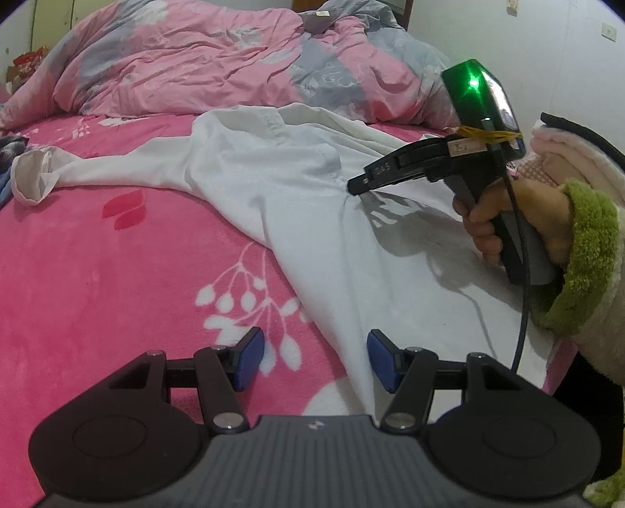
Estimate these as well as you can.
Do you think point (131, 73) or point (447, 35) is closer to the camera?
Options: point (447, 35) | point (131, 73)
point (131, 73)
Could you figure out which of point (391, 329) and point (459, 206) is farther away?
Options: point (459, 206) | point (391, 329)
point (459, 206)
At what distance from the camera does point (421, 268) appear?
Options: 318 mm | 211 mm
211 mm
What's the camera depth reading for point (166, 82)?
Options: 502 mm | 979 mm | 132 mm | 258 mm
502 mm
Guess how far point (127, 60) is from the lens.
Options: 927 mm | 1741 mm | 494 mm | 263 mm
494 mm
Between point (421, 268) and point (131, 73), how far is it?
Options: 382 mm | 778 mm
778 mm
